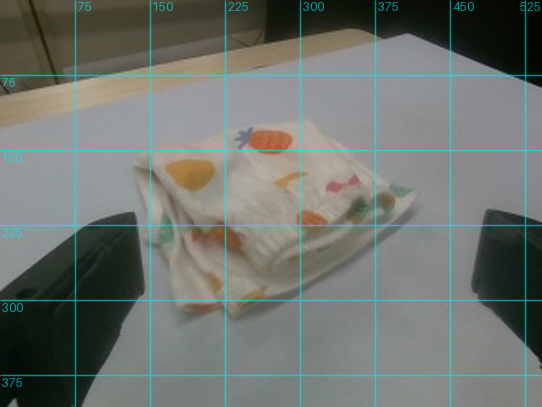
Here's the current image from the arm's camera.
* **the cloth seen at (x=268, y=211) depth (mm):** 207
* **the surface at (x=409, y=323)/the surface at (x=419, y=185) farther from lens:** surface at (x=419, y=185)
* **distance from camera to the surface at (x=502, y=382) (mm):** 177
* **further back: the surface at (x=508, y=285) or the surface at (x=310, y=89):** surface at (x=310, y=89)
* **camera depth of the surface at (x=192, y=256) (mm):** 209
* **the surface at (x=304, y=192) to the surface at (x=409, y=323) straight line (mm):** 94
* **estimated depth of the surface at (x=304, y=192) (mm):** 228
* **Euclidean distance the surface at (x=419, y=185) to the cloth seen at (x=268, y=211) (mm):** 139
